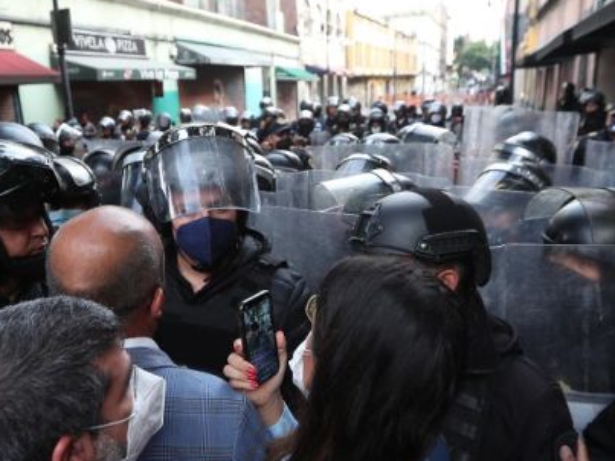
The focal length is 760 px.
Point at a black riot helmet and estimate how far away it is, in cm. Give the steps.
Pixel: (426, 231)
Edge pixels: (357, 219), (489, 245)
Apparent span = sqrt((489 - 357)**2 + (245 - 219)**2) = 135 px
Real span ~ 24.0 cm
Distance from the camera = focal length * real span / apparent span = 760 * 24.0 / 135 = 135.1 cm
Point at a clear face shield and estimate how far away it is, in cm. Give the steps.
Pixel: (200, 171)
Edge pixels: (147, 176), (254, 168)
Apparent span = sqrt((254 - 147)**2 + (176 - 168)**2) = 107 px
Real span ~ 25.7 cm
Distance from the camera = focal length * real span / apparent span = 760 * 25.7 / 107 = 182.5 cm
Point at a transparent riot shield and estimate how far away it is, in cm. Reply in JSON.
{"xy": [585, 309], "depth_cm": 149.1}
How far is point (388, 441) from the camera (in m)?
0.939
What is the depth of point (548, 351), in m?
1.544
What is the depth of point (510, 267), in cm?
154.8
